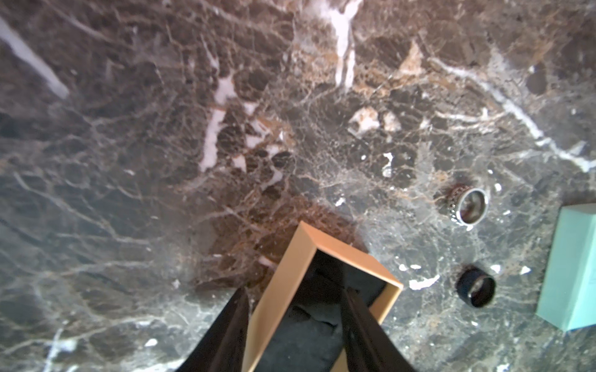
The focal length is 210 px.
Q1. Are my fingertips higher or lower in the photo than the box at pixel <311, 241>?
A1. lower

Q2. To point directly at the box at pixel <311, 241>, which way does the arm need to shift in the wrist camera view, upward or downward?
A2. up

